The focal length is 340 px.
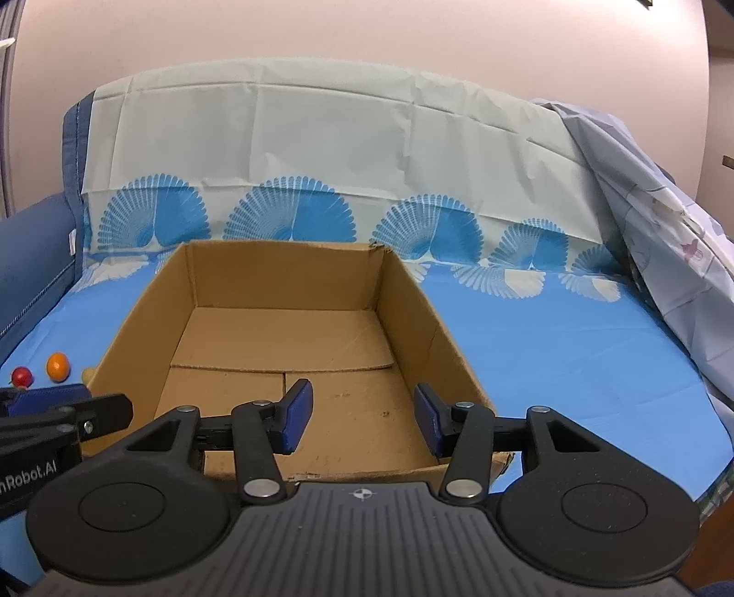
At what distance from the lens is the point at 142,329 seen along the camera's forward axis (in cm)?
28.3

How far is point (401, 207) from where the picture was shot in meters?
0.71

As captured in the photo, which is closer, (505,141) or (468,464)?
(468,464)

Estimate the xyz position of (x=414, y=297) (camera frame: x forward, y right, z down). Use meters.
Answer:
(0.366, 0.056, -0.012)

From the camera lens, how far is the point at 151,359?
0.30 metres

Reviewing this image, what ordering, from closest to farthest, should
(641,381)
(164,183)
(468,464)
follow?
1. (468,464)
2. (641,381)
3. (164,183)

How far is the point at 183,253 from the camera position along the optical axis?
40.7cm

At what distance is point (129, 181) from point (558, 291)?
3.223 feet

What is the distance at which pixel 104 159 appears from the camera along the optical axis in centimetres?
52.9

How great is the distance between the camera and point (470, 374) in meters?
0.24

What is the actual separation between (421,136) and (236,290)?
0.50 metres

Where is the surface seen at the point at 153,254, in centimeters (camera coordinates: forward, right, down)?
(63.0, -44.7, -11.6)

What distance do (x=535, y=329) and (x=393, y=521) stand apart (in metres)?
0.59

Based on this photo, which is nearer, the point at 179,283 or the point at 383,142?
the point at 179,283

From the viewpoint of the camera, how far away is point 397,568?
3.9cm

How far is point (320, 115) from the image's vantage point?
2.006 ft

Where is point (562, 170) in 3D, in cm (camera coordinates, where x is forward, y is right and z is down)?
(74.1, 52.6, -36.4)

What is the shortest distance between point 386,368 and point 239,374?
0.17 m

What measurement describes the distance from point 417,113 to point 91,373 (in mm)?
747

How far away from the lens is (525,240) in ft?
2.58

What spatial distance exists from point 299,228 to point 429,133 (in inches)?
13.65

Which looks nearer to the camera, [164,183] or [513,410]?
[513,410]

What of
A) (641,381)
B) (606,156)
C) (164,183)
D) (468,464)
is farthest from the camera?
(606,156)
